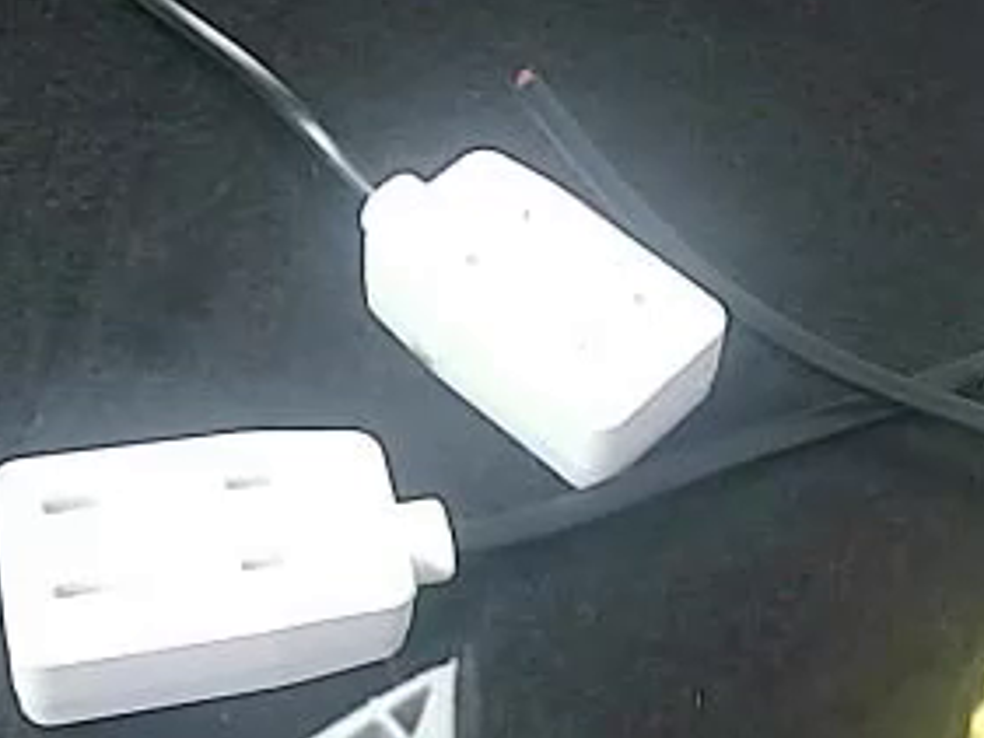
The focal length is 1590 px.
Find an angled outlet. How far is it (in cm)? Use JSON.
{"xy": [541, 313], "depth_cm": 22.0}
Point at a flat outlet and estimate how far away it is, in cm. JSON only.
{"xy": [201, 568], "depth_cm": 19.1}
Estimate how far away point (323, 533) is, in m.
0.197
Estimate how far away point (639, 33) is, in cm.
27.7
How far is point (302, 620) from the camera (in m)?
0.192
